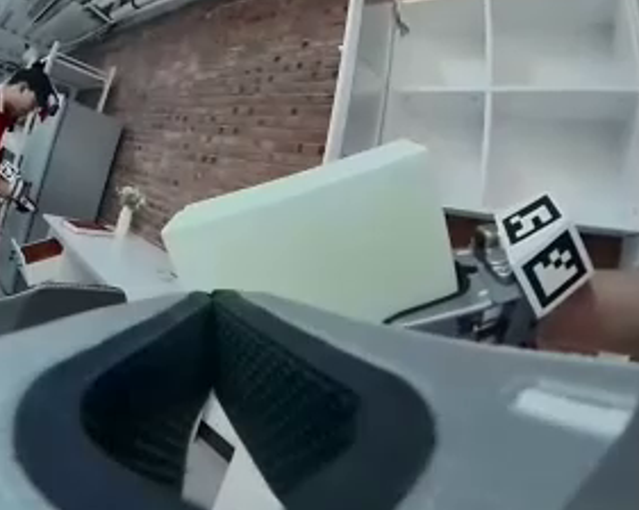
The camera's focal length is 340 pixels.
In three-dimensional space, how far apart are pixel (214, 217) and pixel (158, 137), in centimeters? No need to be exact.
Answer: around 208 centimeters
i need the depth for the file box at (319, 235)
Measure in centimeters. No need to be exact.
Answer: around 30 centimeters
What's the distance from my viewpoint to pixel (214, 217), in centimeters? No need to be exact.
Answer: around 29 centimeters
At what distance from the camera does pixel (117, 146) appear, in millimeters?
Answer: around 2231 millimeters
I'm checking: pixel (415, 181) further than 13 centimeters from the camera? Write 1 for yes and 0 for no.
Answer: 1
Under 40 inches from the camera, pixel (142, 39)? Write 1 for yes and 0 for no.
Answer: 0
